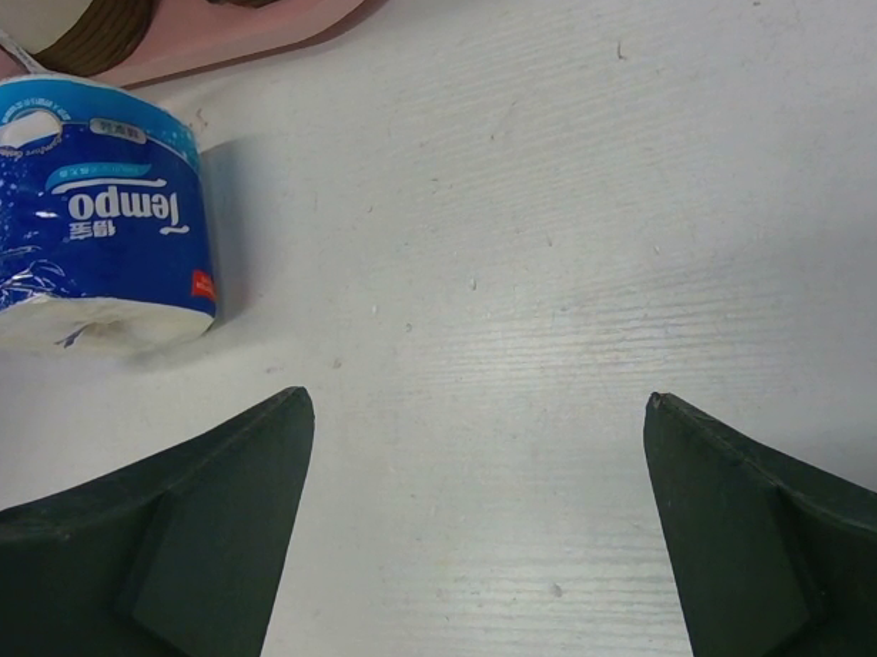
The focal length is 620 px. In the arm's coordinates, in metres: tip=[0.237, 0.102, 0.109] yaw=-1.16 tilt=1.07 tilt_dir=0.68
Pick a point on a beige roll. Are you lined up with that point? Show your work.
Beige roll: at (76, 23)
Spot straight below the gripper: (598, 404)
Offset right in the image ≈ -0.264 m
Offset up in the image ≈ 0.202 m
Image right, in the arm's axes = (cos(yaw), sin(yaw)) = (cos(-1.16), sin(-1.16)) = (0.399, -0.917)
Image up, in the arm's axes = (-sin(yaw), cos(yaw)) = (0.917, 0.399)
Move = offset right × image right + offset up × image up = -0.264 × (0.399, -0.917) + 0.202 × (0.917, 0.399) = (0.080, 0.323) m
Target = tip + move = (0.237, 0.102) + (0.080, 0.323) = (0.317, 0.425) m
Distance to move = √(0.080² + 0.323²) = 0.333 m
Lined up (within 0.02 m)? 0.333 ≥ 0.02, so no
